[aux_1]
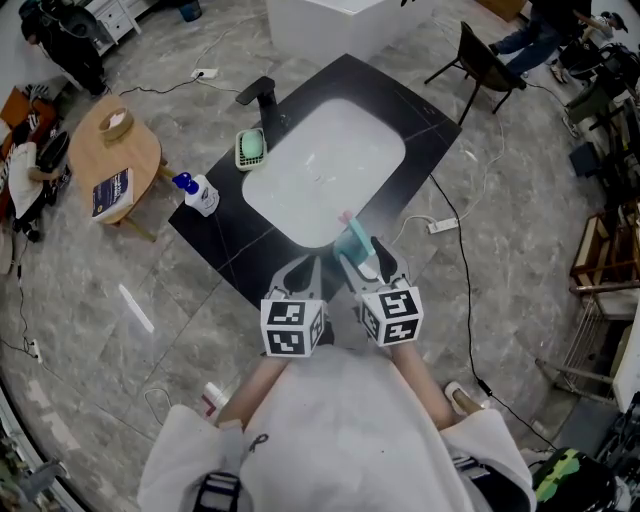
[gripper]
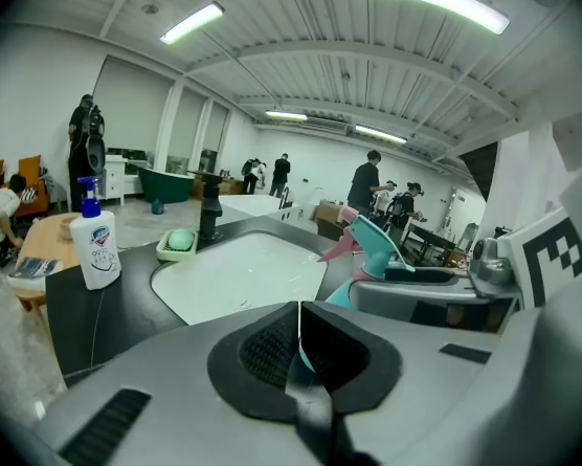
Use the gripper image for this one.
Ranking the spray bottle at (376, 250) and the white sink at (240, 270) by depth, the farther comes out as the white sink.
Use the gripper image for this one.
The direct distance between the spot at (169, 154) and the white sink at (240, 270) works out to 410 centimetres.
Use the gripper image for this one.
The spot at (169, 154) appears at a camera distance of 286 centimetres.
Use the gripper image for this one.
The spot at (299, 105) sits 299 centimetres from the camera.
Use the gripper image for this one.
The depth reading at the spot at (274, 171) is 401 centimetres.
